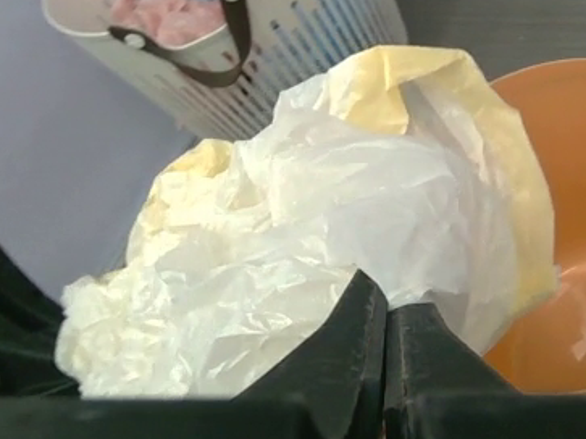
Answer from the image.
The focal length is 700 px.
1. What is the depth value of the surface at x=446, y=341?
~9.9 cm
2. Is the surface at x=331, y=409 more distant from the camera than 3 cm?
Yes
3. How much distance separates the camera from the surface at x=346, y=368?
~9.0 cm
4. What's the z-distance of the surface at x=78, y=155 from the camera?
~99.6 cm
